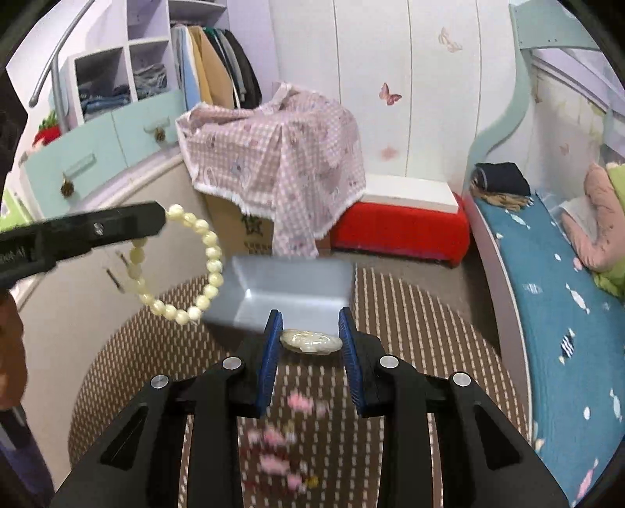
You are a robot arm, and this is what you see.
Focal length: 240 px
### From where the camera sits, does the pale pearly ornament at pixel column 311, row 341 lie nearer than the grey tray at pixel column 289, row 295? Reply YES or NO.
YES

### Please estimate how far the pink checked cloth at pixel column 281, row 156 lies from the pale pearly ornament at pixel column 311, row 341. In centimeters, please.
66.6

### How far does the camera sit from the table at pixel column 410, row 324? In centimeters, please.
25.4

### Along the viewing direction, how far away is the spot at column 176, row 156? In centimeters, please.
84.0

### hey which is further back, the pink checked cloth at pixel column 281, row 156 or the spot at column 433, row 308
pink checked cloth at pixel column 281, row 156

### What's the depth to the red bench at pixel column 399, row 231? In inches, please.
46.7

